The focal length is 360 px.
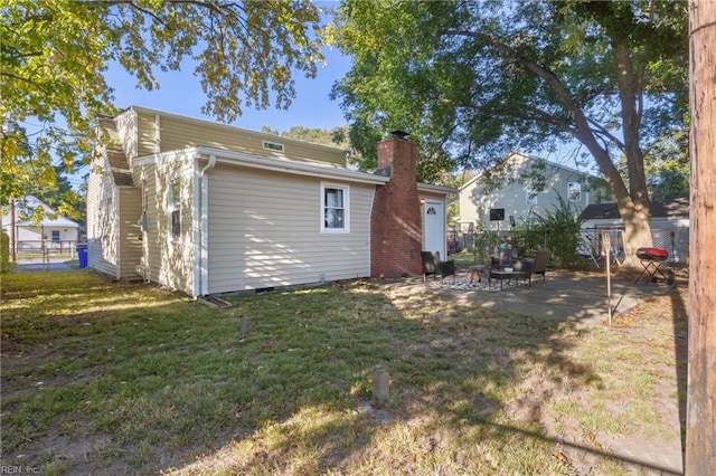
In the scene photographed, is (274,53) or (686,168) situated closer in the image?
(274,53)

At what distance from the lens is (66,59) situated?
19.8ft

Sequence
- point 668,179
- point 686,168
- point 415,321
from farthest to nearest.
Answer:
point 668,179
point 686,168
point 415,321

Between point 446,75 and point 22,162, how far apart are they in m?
11.1

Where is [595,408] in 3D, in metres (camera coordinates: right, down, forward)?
(2.03, 1.46, 3.08)

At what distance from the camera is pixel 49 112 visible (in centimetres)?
708

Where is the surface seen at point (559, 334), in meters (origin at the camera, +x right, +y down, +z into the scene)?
(2.87, 1.38, 5.13)

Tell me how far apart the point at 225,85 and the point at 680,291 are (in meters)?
13.0

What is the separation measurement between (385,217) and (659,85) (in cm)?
1006

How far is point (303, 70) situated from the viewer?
414 inches

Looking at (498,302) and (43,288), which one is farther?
(43,288)

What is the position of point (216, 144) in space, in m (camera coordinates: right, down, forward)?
(-5.31, -3.51, 13.54)

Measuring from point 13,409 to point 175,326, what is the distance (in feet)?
8.19

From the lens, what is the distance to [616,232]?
1795cm

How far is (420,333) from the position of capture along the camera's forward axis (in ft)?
17.0

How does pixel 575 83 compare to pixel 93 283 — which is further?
pixel 575 83

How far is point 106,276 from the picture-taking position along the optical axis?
1155cm

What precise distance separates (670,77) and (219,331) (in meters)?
13.4

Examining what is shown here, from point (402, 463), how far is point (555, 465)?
1.00m

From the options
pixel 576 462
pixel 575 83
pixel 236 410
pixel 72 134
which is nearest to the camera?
pixel 576 462

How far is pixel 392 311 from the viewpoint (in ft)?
21.2

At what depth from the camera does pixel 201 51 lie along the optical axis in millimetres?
10109

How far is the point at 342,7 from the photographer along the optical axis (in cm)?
1057
